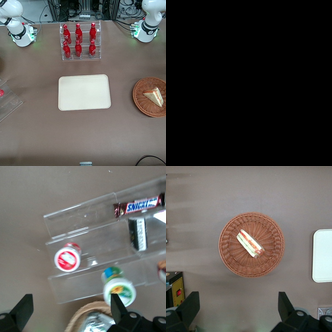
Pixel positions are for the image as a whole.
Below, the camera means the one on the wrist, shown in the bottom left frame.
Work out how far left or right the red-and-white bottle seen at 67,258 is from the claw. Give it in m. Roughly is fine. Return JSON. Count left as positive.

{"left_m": 0.02}

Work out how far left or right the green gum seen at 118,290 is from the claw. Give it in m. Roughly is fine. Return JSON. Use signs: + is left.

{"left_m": -0.08}

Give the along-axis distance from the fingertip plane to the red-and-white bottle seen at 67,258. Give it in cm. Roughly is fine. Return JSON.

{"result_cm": 14}

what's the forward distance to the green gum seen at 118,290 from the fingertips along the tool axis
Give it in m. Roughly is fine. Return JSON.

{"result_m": 0.08}

